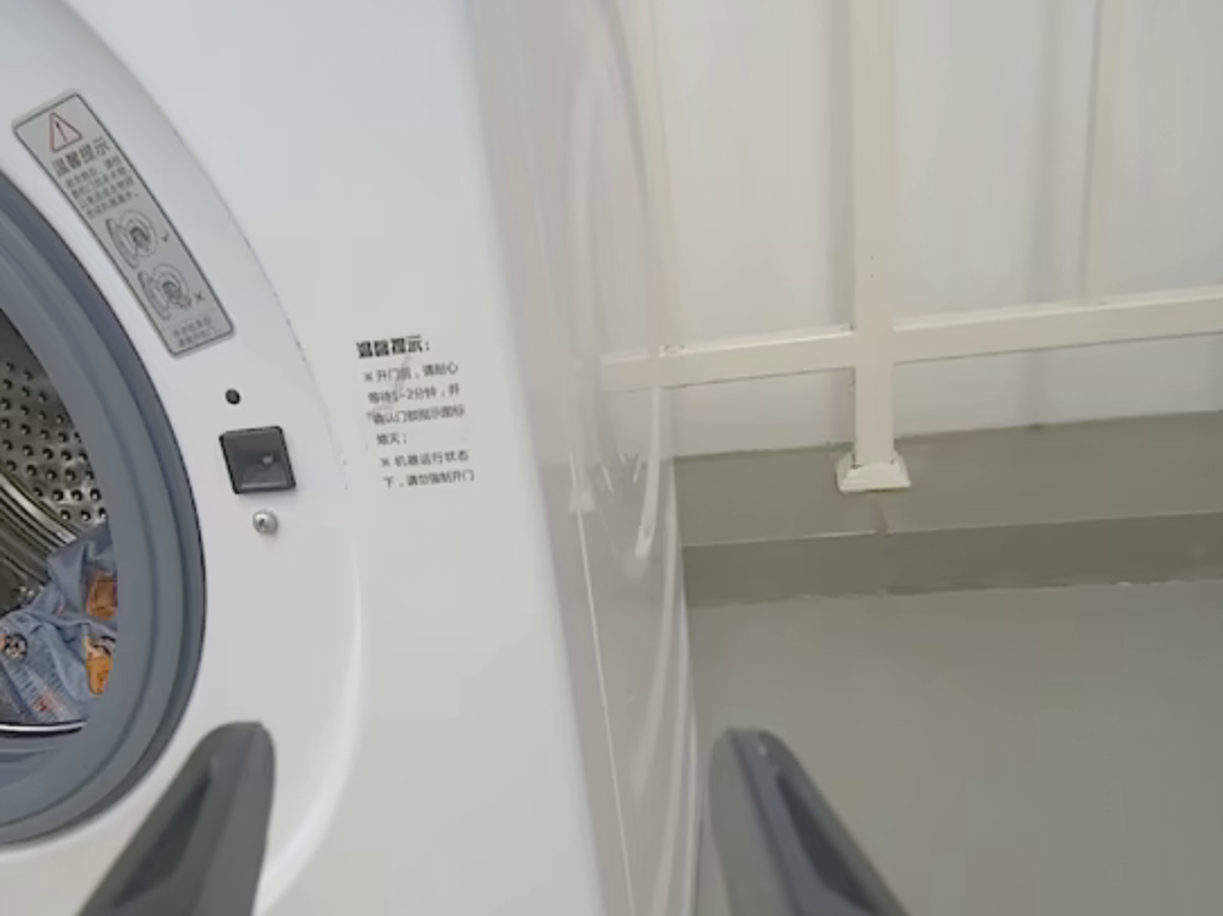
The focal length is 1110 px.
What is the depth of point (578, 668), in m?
0.362
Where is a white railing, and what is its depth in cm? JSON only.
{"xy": [876, 339], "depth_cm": 105.6}
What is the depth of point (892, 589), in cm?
107.4
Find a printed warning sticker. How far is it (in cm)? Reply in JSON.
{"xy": [64, 136], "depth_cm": 31.8}
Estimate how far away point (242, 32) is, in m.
0.281
